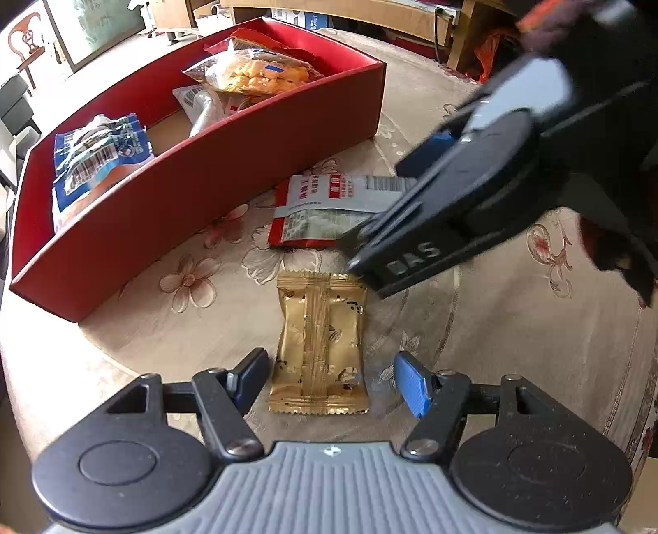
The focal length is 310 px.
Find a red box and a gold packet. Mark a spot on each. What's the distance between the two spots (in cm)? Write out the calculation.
Red box: pixel (69, 271), depth ≈ 12.9 cm
Gold packet: pixel (318, 368), depth ≈ 14.4 cm
Difference across the image ≈ 15.4 cm
Depth difference = 14.4 − 12.9 = 1.5 cm
Distance = √(difference across the image² + depth difference²) = √(15.4² + 1.5²) = 15.5 cm
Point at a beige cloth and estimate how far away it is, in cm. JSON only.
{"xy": [529, 308], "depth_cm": 16.9}
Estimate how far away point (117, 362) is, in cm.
15.3
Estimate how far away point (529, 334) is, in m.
0.163
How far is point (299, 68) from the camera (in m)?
0.190
